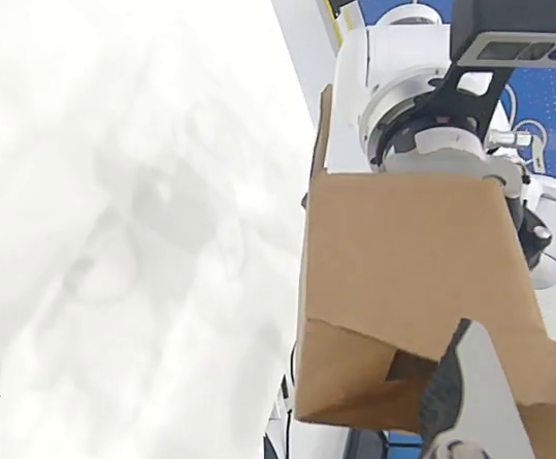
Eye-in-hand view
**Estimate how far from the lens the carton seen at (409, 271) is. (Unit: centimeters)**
18.5 cm

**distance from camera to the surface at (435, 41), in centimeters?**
37.4 cm

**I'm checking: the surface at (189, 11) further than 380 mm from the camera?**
yep

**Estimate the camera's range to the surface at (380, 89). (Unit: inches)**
13.5 in

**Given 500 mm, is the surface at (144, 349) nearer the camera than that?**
yep

